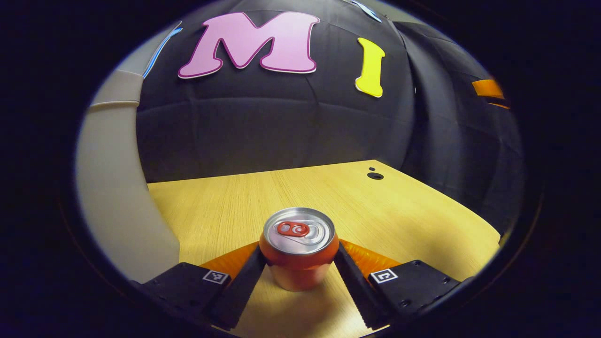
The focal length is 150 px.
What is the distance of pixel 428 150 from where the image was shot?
0.512 meters

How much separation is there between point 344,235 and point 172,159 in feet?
1.607

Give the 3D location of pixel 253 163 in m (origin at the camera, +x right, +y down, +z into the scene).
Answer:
(-0.141, -0.033, 0.433)

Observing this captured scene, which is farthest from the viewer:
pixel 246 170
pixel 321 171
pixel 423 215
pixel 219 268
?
pixel 321 171

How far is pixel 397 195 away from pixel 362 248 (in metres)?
0.349

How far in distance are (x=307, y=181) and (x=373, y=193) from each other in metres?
0.194

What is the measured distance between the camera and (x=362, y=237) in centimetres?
23.7

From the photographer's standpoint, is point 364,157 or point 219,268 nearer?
point 219,268

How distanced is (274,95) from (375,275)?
1.368ft

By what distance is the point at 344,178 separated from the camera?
460 millimetres

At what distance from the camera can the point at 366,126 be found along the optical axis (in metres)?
0.490

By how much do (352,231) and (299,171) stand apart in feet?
0.965

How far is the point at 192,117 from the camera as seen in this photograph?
281 mm

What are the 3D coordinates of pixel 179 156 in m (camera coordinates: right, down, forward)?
(-0.345, -0.056, 0.322)

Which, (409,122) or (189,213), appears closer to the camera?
(189,213)

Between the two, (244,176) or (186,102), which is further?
(244,176)

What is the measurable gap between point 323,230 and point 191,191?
1.307ft

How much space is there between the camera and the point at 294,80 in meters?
0.321

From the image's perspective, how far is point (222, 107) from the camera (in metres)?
0.302

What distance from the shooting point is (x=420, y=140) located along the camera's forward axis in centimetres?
54.7

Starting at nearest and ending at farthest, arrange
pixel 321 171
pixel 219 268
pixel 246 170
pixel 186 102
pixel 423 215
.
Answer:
pixel 219 268 → pixel 186 102 → pixel 423 215 → pixel 246 170 → pixel 321 171

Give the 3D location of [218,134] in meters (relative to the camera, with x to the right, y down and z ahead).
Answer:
(-0.216, -0.116, 0.337)

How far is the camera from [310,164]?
0.510 meters
